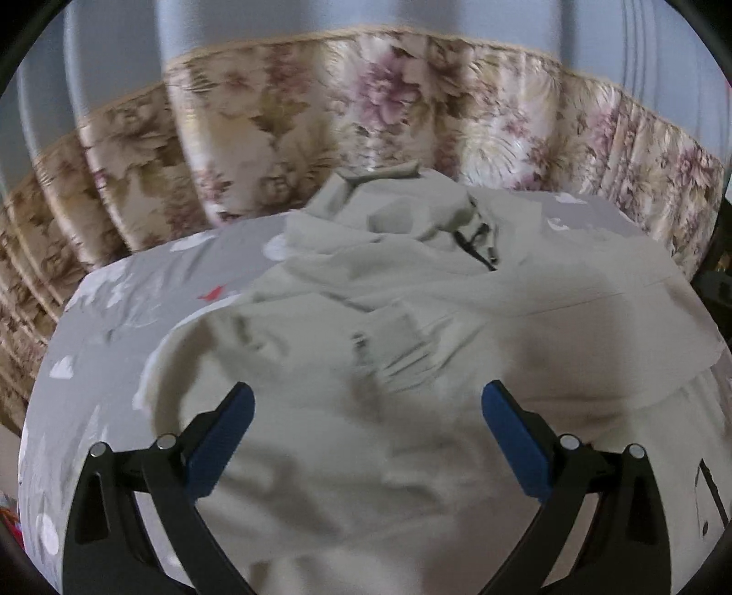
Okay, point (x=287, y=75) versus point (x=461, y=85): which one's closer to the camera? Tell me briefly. Point (x=287, y=75), it seems.
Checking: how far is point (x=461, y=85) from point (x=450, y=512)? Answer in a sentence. It's about 0.545 metres.
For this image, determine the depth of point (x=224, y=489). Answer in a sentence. The camera is 0.116 metres from point (x=224, y=489).
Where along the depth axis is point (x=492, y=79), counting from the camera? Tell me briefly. Looks like 0.321 metres.
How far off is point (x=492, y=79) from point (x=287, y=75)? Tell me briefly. Roughly 0.324 metres.
